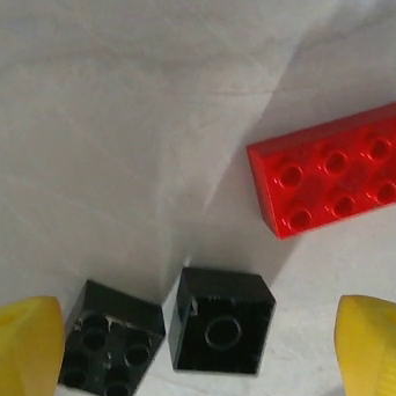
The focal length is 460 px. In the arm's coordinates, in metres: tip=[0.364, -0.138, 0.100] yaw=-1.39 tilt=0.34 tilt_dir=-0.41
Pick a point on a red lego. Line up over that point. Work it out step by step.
Red lego: at (346, 167)
Going straight down, the gripper lands at: (156, 207)
Offset right in the image ≈ 0.062 m
Offset up in the image ≈ 0.018 m
Image right, in the arm's axes = (cos(yaw), sin(yaw)) = (cos(-1.39), sin(-1.39)) = (0.180, -0.984)
Image up, in the arm's axes = (-sin(yaw), cos(yaw)) = (0.984, 0.180)
Move = offset right × image right + offset up × image up = 0.062 × (0.180, -0.984) + 0.018 × (0.984, 0.180) = (0.029, -0.058) m
Goal = tip + move = (0.364, -0.138) + (0.029, -0.058) = (0.393, -0.196) m
Distance to move = √(0.029² + (-0.058)²) = 0.065 m
Already lined up (within 0.02 m)? 0.065 ≥ 0.02, so no
